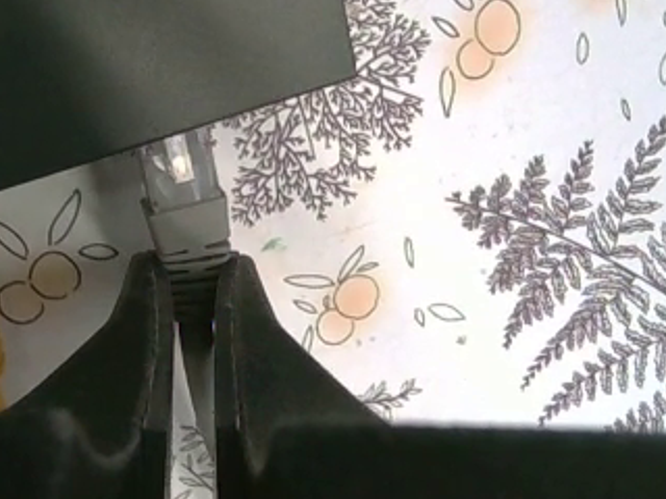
<question>Which is farther away in this picture, the surface at column 75, row 375 or the surface at column 529, row 252?
(1) the surface at column 529, row 252
(2) the surface at column 75, row 375</question>
<answer>1</answer>
<question>Which is closest to the camera between the surface at column 94, row 142 and the surface at column 569, row 21?
(1) the surface at column 569, row 21
(2) the surface at column 94, row 142</question>
<answer>2</answer>
<question>Which is closer: the surface at column 121, row 11, the surface at column 494, row 9?
(1) the surface at column 121, row 11
(2) the surface at column 494, row 9</question>
<answer>1</answer>
<question>Camera-to-surface at column 510, row 77 range?
(1) 7.6 centimeters
(2) 16.5 centimeters
(3) 36.0 centimeters</question>
<answer>2</answer>
